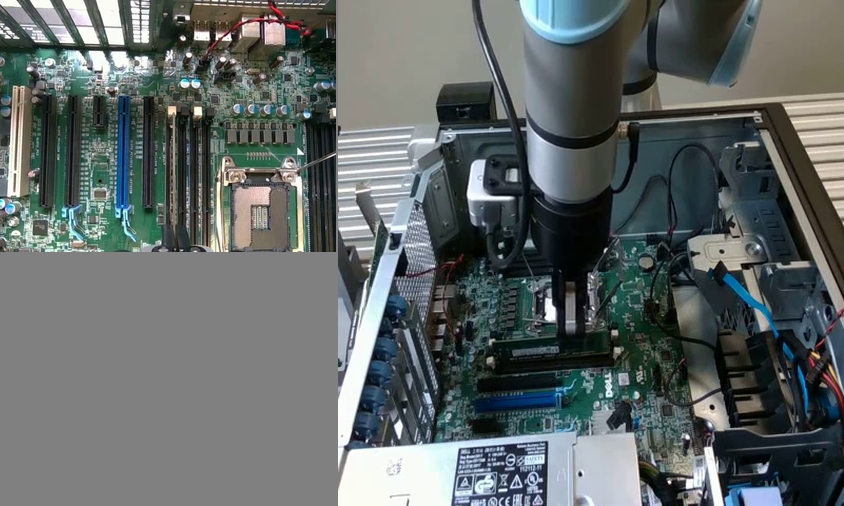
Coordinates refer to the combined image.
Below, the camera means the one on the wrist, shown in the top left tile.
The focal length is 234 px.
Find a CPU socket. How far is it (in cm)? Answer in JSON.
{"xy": [260, 216], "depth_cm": 19.8}
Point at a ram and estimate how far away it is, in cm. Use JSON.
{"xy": [173, 171], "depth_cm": 19.4}
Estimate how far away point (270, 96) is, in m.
0.21
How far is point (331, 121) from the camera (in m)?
0.19
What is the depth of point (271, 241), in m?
0.20
